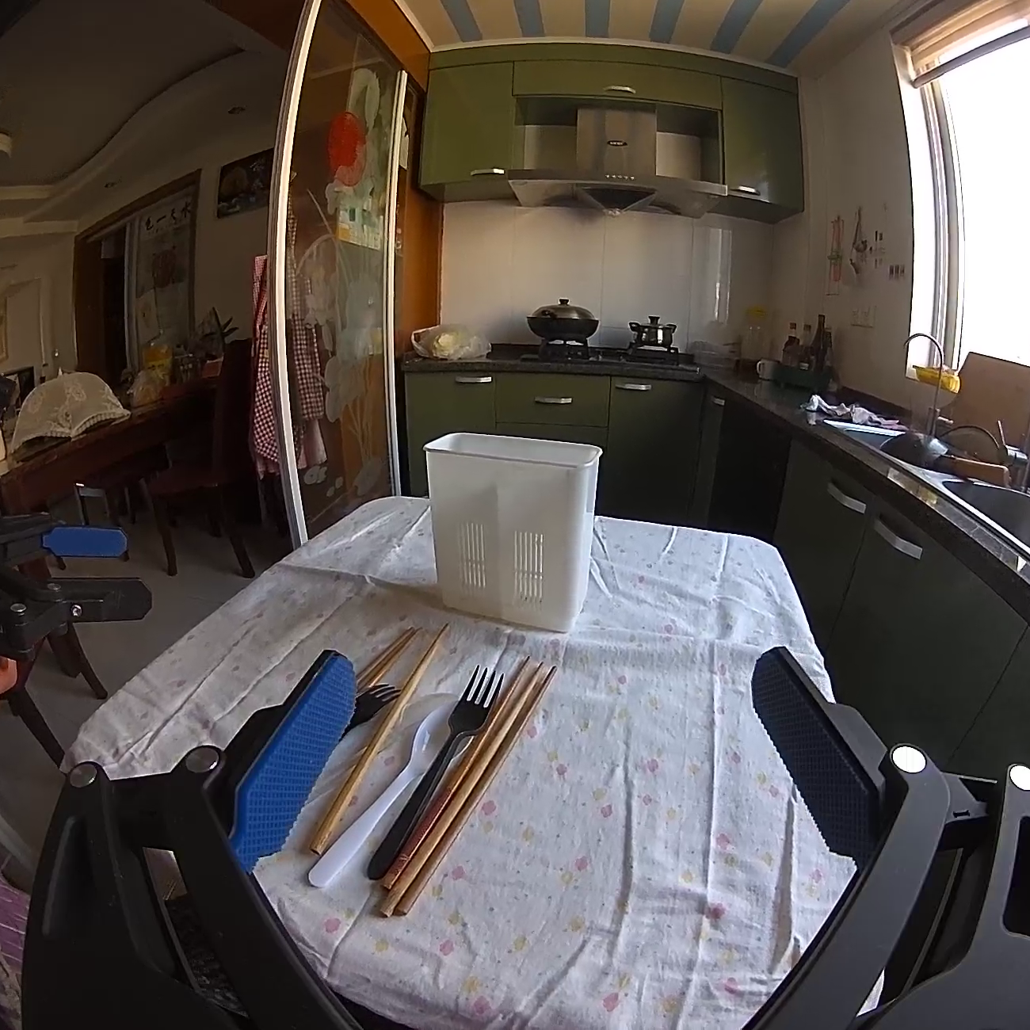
depth to the flowered white cloth at (641, 871) (mm): 219
closer: the small bin at (513, 502) or the white spoon at (346, 845): white spoon
the small bin at (513, 502) width across (mm): 141
real distance the flowered white cloth at (641, 871) to the small bin at (513, 502) (mm): 285
